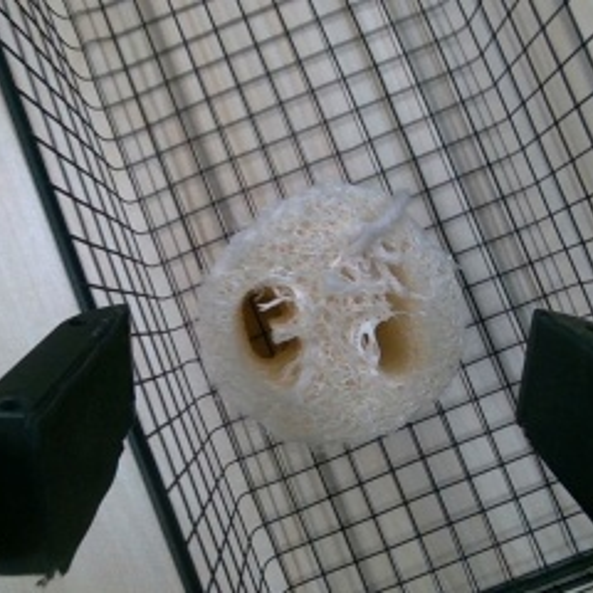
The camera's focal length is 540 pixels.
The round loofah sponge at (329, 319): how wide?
Just about 5.9 centimetres.

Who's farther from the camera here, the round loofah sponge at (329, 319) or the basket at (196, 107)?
The basket is deeper.

